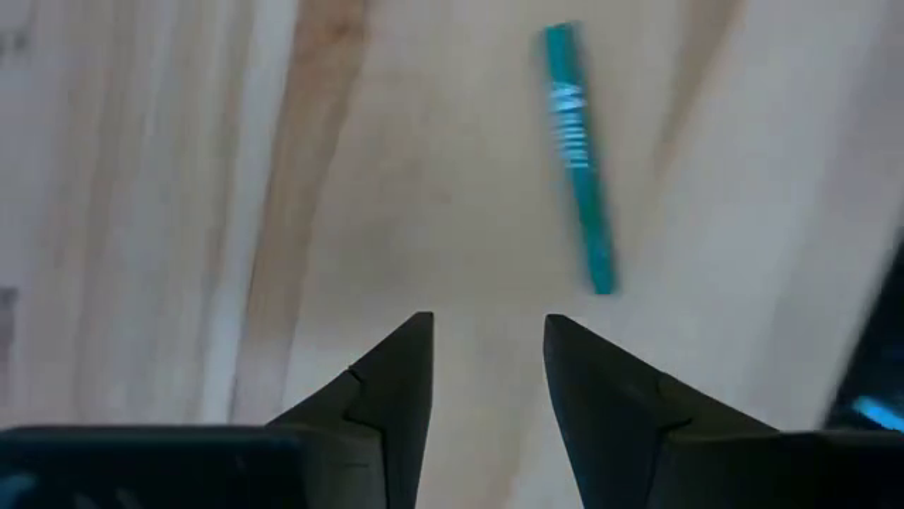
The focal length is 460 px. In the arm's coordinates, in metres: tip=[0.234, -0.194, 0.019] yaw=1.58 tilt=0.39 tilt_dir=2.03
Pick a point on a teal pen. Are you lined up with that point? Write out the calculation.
Teal pen: at (569, 106)
Going straight down, the gripper lands at: (465, 313)
Offset right in the picture ≈ 0.031 m
Offset up in the picture ≈ 0.057 m
Picture right, in the arm's axes = (cos(yaw), sin(yaw)) = (cos(1.58), sin(1.58)) = (-0.009, 1.000)
Picture up, in the arm's axes = (-sin(yaw), cos(yaw)) = (-1.000, -0.009)
Move = offset right × picture right + offset up × picture up = 0.031 × (-0.009, 1.000) + 0.057 × (-1.000, -0.009) = (-0.057, 0.030) m
New position = tip + move = (0.234, -0.194) + (-0.057, 0.030) = (0.177, -0.164) m
Distance to move = √((-0.057)² + 0.030²) = 0.064 m
Lined up (within 0.02 m)? 0.064 ≥ 0.02, so no
